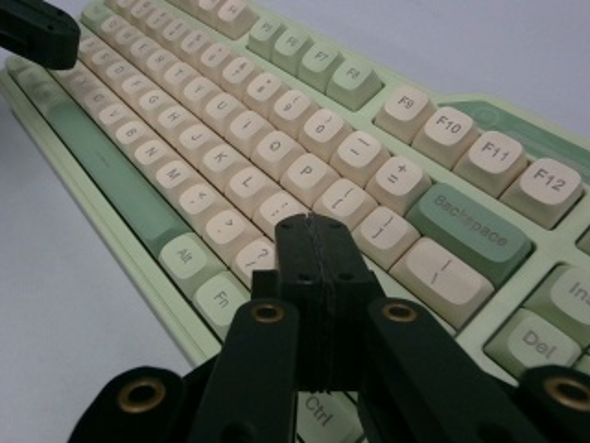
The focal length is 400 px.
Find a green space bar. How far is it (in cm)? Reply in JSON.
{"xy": [157, 226], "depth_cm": 15.9}
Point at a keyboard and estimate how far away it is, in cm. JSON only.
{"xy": [220, 124], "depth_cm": 18.1}
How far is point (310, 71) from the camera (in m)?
0.179
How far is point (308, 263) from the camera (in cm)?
7.6
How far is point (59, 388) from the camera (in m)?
0.159
